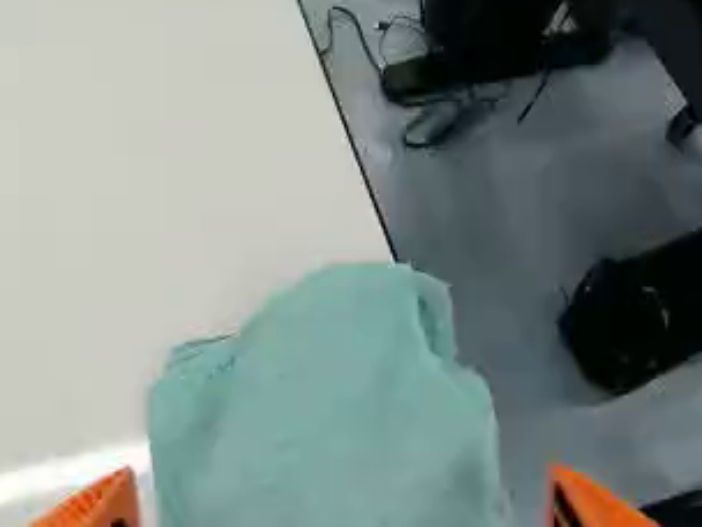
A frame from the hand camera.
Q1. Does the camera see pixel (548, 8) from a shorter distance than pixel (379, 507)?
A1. Nope

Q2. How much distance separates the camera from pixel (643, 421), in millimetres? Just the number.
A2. 1100

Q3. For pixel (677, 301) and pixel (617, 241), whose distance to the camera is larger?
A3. pixel (617, 241)

